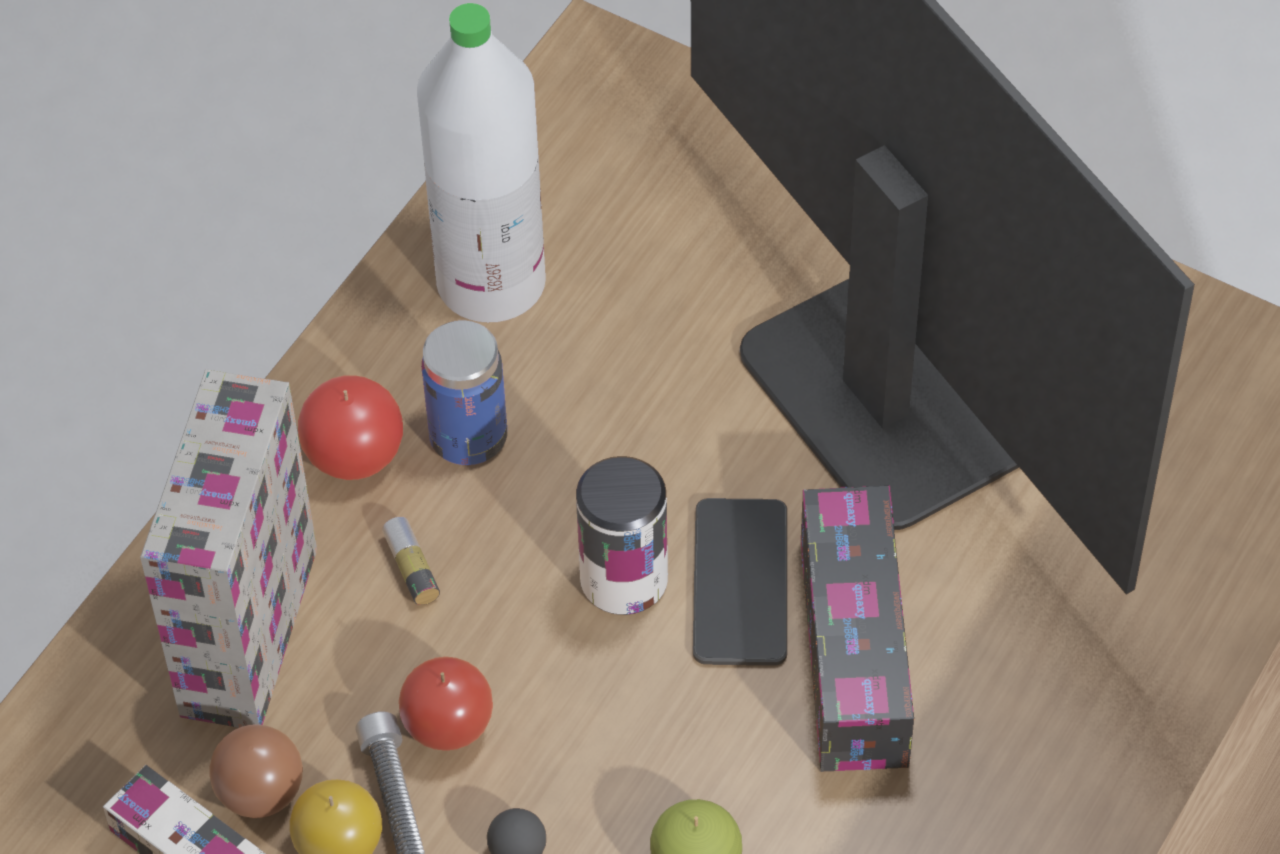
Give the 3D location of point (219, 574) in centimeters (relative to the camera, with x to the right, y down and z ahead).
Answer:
(-28.8, 10.1, 231.9)

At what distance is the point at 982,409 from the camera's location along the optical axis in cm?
250.9

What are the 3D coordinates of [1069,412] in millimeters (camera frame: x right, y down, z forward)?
(301, -10, 2376)

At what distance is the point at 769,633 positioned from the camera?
99.42 inches

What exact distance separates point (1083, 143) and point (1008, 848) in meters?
1.337

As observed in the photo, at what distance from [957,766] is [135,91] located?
155.1cm

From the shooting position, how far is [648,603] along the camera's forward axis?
2539mm

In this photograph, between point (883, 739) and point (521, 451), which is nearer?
point (883, 739)

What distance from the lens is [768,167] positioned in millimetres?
2664

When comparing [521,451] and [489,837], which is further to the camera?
[521,451]

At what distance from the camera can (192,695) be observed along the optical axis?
2468mm

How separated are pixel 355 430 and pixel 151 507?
2.738 ft

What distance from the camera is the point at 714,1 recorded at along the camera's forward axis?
260.6cm

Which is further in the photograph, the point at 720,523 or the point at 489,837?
the point at 720,523

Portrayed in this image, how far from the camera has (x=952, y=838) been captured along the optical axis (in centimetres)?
243.3

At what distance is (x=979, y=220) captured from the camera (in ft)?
7.750

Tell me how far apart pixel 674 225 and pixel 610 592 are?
14.91 inches

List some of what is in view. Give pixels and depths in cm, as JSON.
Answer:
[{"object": "monitor", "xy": [949, 270], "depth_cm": 244.6}, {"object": "ball", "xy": [256, 771], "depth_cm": 240.2}]
